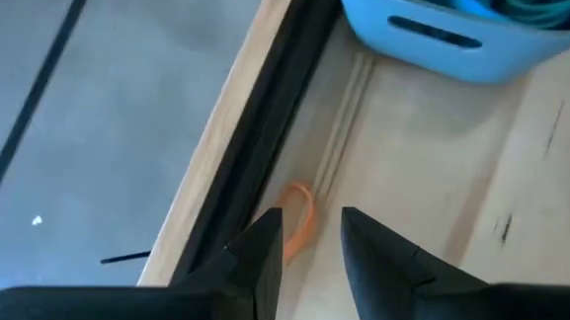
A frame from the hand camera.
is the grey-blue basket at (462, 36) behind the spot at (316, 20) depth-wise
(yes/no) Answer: no
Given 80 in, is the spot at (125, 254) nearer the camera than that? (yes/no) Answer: yes
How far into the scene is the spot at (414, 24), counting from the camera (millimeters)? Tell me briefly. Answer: The spot at (414, 24) is at a depth of 120 mm.
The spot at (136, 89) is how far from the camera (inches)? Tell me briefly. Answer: The depth of the spot at (136, 89) is 48.1 in.
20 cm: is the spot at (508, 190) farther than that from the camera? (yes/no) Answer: no
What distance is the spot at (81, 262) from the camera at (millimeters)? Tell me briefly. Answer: In this image, the depth of the spot at (81, 262) is roughly 1157 mm.
